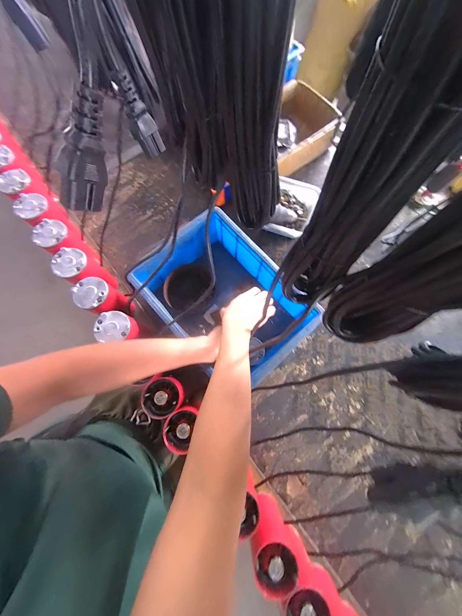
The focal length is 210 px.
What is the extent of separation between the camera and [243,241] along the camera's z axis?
0.559 metres

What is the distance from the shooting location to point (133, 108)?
196 millimetres

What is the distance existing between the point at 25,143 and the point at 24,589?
1.209 meters

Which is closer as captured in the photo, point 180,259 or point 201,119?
point 201,119

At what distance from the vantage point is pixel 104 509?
0.761 ft

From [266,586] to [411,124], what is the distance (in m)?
0.628

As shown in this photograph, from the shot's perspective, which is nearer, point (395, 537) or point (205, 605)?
point (205, 605)

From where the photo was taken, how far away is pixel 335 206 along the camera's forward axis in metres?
0.153

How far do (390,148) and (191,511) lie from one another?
0.313 metres

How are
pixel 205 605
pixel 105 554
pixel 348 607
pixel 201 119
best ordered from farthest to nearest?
pixel 348 607
pixel 201 119
pixel 105 554
pixel 205 605

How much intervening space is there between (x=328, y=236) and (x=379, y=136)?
0.237 feet

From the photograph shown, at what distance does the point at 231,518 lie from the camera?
0.192 metres

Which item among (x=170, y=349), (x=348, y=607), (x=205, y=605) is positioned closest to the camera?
(x=205, y=605)

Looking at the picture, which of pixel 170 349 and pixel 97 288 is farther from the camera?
pixel 97 288

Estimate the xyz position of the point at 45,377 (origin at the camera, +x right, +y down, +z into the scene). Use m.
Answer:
(-0.226, 0.085, 0.258)

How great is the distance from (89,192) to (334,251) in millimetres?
188

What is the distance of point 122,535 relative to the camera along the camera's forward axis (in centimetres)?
21.8

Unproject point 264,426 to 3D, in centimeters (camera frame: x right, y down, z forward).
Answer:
(8.8, 31.5, 56.4)

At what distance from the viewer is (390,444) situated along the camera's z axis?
534mm

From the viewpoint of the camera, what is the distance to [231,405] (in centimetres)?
26.0

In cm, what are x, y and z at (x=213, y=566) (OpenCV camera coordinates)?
(-1.4, 20.4, 16.7)

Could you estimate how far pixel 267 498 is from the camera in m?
0.528

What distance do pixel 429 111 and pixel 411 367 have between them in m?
0.206
